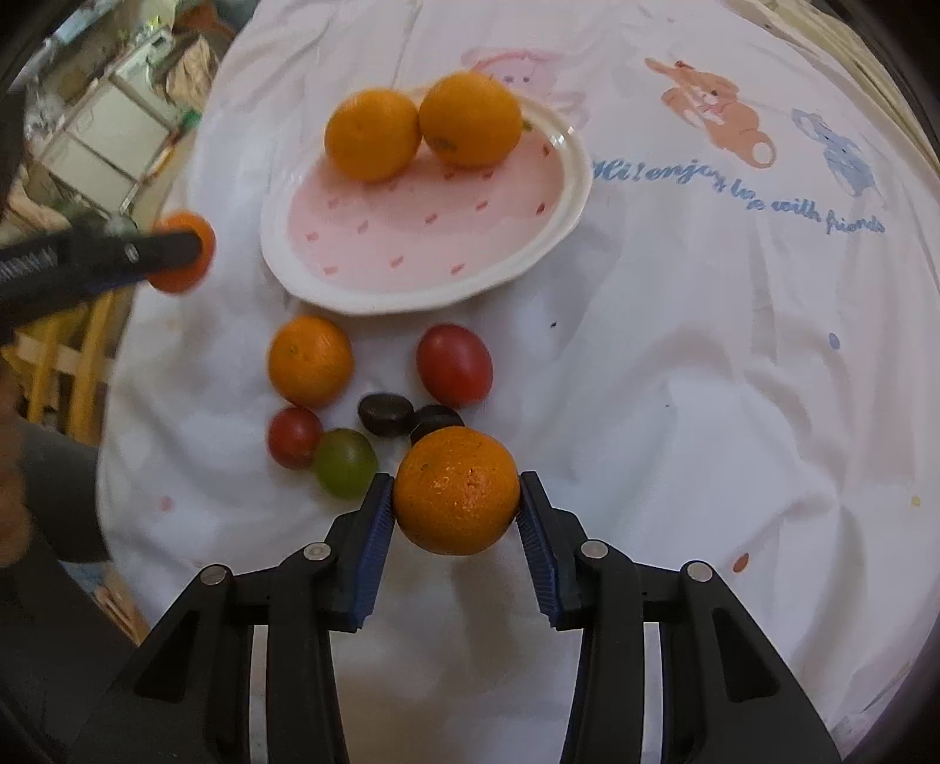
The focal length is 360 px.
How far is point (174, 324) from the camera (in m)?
0.198
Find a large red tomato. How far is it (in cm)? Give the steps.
Location: (454, 365)
Endpoints: (434, 325), (474, 404)
Apparent size = √((474 - 434)² + (404 - 325)²) = 89 px
Actual size ≈ 3.9 cm
Distance = focal length · actual size / apparent size = 360 · 3.9 / 89 = 15.8 cm
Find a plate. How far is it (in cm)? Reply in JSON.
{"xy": [423, 235], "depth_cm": 19.5}
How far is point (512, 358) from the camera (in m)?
0.166
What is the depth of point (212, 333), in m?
0.196
